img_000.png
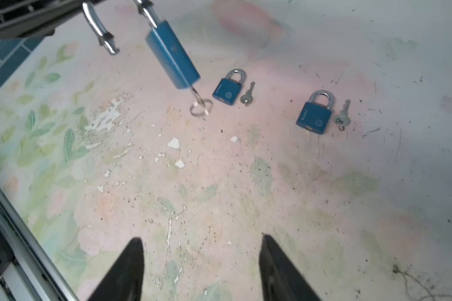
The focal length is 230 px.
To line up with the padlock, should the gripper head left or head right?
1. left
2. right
2. right
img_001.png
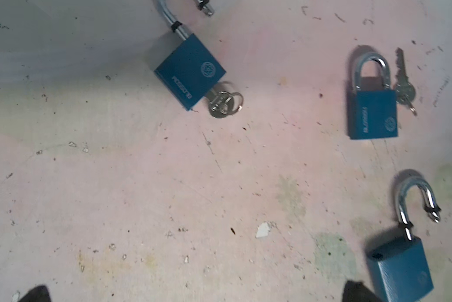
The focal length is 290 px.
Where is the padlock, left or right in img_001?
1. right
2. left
1. right
